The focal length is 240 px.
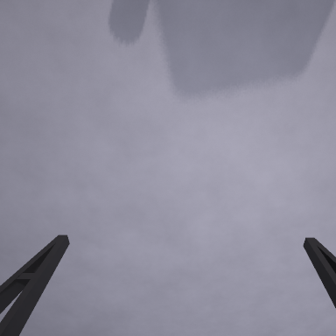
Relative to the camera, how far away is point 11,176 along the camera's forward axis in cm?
28.6

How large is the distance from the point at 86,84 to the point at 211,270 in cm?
28.5

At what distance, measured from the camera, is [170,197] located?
0.942 feet

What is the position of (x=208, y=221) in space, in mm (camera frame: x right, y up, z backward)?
(51, -68, -302)

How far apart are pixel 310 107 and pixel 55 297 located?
1.434 ft

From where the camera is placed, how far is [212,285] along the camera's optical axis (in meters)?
0.361

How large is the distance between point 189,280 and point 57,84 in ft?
0.997

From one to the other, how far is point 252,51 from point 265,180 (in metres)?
0.137

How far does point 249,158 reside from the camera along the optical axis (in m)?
0.256

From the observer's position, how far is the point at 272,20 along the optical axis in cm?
19.5

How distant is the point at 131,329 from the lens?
426 mm

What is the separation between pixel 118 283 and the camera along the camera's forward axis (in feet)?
1.208

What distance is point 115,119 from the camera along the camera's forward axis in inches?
9.66

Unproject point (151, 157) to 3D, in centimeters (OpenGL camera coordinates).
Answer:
(-1.7, 1.2, -26.3)

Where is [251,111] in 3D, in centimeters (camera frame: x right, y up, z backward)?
(8.2, 5.5, -23.2)

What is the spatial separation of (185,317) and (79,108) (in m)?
0.363

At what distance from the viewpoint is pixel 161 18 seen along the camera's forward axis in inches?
7.90
